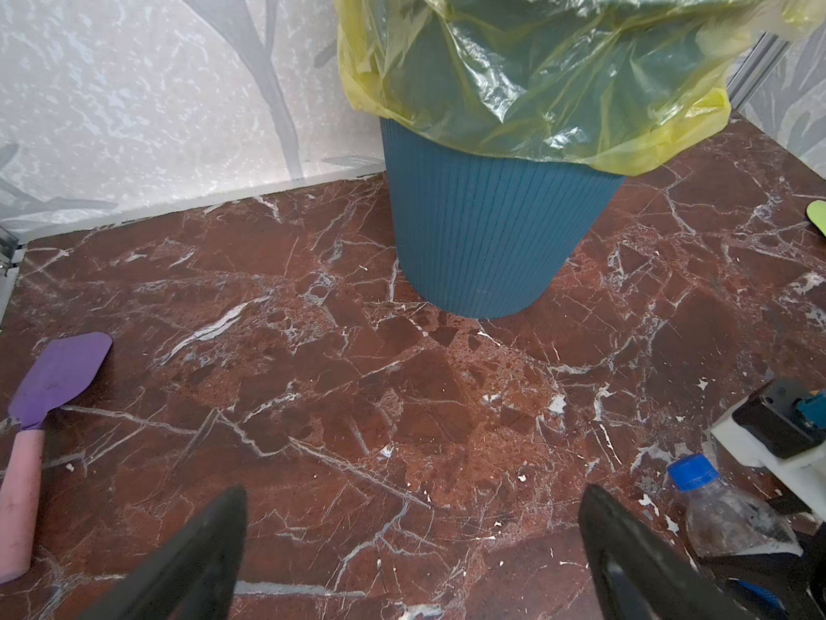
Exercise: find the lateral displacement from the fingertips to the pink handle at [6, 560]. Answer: 29.9 cm left
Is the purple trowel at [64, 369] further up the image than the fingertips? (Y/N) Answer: Y
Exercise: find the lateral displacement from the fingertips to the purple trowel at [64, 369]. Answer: 33.3 cm left
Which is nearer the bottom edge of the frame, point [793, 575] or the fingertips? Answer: point [793, 575]
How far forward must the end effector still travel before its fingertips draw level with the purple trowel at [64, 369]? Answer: 21.9 cm
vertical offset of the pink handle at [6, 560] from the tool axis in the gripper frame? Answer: 18.4 cm down
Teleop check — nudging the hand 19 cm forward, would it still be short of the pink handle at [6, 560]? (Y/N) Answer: N
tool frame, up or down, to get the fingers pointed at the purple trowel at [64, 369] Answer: down
